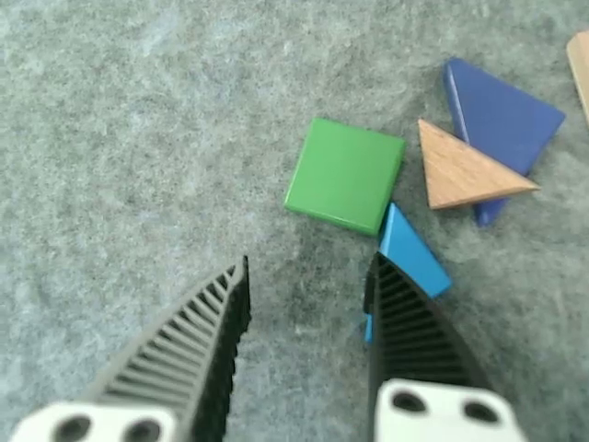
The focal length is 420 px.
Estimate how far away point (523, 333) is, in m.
0.132
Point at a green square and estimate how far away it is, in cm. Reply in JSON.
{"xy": [345, 176], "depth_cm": 13.6}
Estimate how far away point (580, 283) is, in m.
0.133
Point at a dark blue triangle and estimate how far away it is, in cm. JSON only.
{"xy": [502, 114], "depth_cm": 13.6}
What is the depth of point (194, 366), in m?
0.086
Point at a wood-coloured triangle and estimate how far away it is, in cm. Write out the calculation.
Location: (461, 169)
Edge pixels: (447, 207), (479, 152)
Span in pixels = sqrt((479 - 447)**2 + (207 - 152)**2) = 64 px
Physical span ~ 1.9 cm
Distance from the camera = focal length * physical span / span in pixels = 420 * 1.9 / 64 = 12.5 cm
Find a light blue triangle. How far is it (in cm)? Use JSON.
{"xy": [413, 259], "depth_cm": 12.7}
